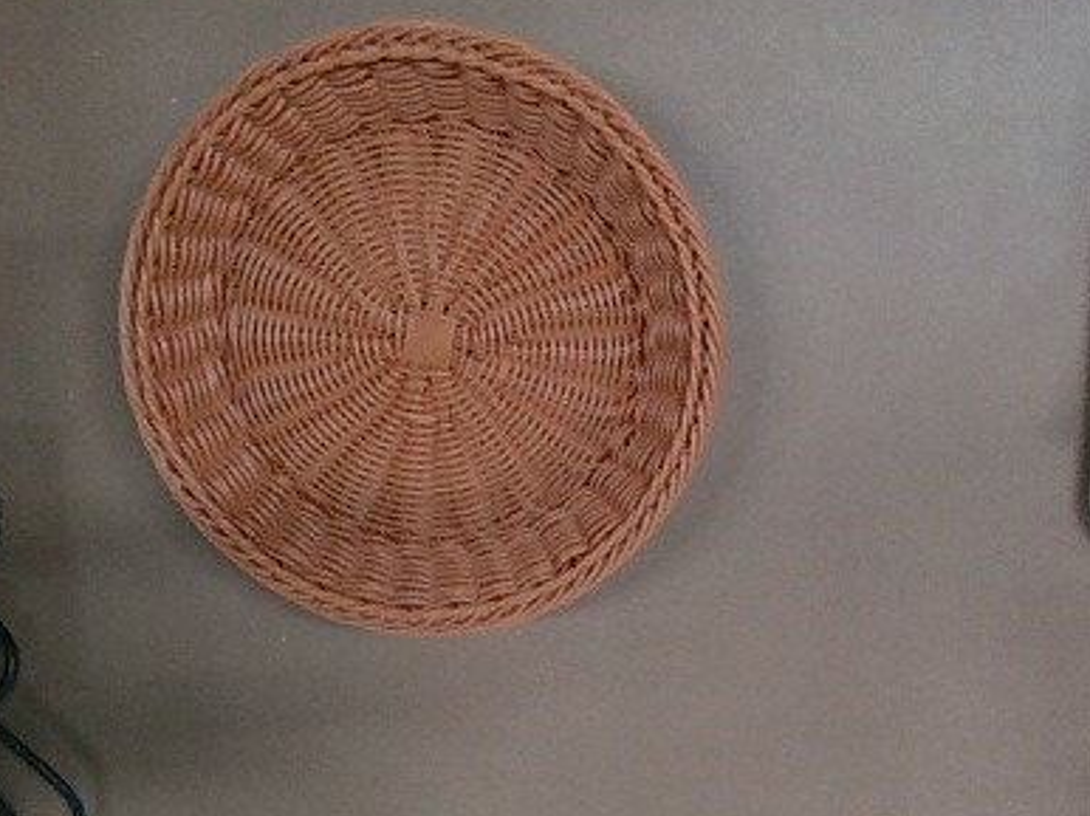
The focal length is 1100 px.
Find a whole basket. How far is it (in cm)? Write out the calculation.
Position in the image: (424, 266)
Edges: (420, 24), (420, 633)
Span in pixels = 633 - 24 = 609 px
Physical span ≈ 29.2 cm
Depth = focal length × physical span / span in pixels = 1100 × 29.2 / 609 = 52.7 cm
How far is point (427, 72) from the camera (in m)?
0.514
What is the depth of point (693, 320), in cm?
54.5
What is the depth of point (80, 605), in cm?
61.1
